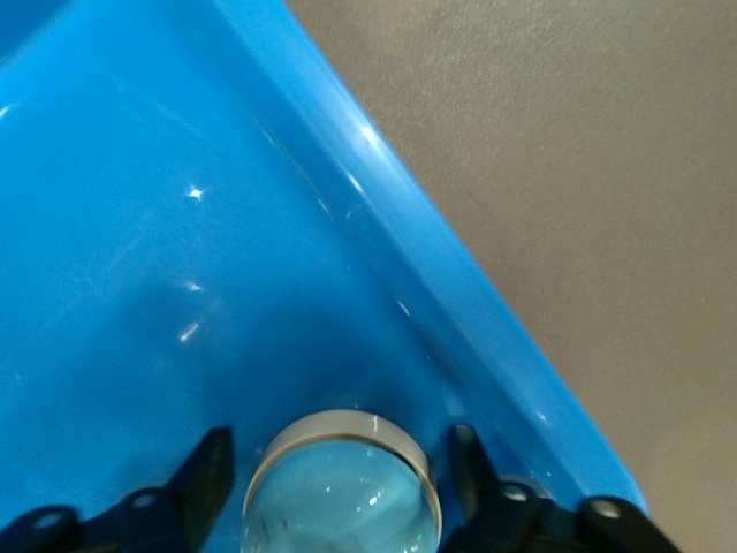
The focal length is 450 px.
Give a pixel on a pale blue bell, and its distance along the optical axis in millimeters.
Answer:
(343, 494), 120 millimeters

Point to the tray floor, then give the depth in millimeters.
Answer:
(173, 229), 140 millimeters

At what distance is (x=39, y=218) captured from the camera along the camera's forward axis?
0.14 meters

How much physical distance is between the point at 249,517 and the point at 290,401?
0.04 m

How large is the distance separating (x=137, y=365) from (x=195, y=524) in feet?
0.18

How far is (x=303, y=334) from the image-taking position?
0.473ft

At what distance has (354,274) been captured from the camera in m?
0.14

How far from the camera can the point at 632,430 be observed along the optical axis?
0.15m

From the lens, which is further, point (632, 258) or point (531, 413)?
point (632, 258)

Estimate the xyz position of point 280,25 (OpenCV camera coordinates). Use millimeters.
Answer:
(-21, -59, 103)

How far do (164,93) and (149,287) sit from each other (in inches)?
2.36

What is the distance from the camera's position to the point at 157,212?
5.48 inches

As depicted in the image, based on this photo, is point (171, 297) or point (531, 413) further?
point (171, 297)

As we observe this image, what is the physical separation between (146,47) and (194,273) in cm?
6.9

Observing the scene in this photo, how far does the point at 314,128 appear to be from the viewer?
10.6 centimetres

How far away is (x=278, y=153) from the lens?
136mm

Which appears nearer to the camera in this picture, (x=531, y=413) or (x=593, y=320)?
(x=531, y=413)

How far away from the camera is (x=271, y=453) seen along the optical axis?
13.3 centimetres

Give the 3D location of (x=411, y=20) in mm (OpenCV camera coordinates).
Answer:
(12, -78, 133)
